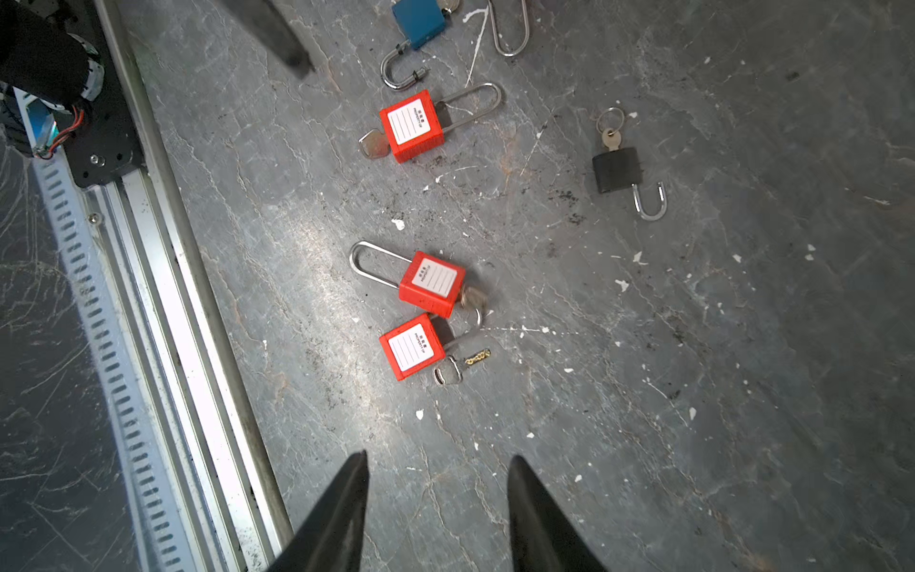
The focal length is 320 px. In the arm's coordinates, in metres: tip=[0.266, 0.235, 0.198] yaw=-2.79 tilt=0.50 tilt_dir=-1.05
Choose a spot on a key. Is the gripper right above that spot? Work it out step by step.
Key: pixel (455, 366)
Spot straight below the gripper: (454, 354)
Gap right in the image ≈ 0.002 m
Gap up in the image ≈ -0.010 m
Image right, in the arm's axes = (cos(yaw), sin(yaw)) = (cos(-2.79), sin(-2.79)) = (-0.939, -0.344)
Image up, in the arm's axes = (-sin(yaw), cos(yaw)) = (0.344, -0.939)
Move = gap right * image right + gap up * image up = 0.002 * (-0.939, -0.344) + (-0.010) * (0.344, -0.939) = (-0.005, 0.009) m
Target = tip + move = (0.266, 0.235) + (-0.005, 0.009) = (0.261, 0.244) m
Length of the move = sqrt((-0.005)^2 + 0.009^2) = 0.010 m
Lined up (within 0.02 m)? 0.010 < 0.02, so yes
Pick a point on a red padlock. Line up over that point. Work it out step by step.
Red padlock: pixel (430, 287)
Spot straight below the gripper: (454, 354)
Gap right in the image ≈ -0.017 m
Gap up in the image ≈ 0.054 m
Image right, in the arm's axes = (cos(yaw), sin(yaw)) = (cos(-2.79), sin(-2.79)) = (-0.939, -0.344)
Image up, in the arm's axes = (-sin(yaw), cos(yaw)) = (0.344, -0.939)
Move = gap right * image right + gap up * image up = -0.017 * (-0.939, -0.344) + 0.054 * (0.344, -0.939) = (0.035, -0.045) m
Target = tip + move = (0.266, 0.235) + (0.035, -0.045) = (0.301, 0.190) m
Length of the move = sqrt(0.035^2 + (-0.045)^2) = 0.057 m
Lined up already (within 0.02 m)? 0.057 >= 0.02, so no
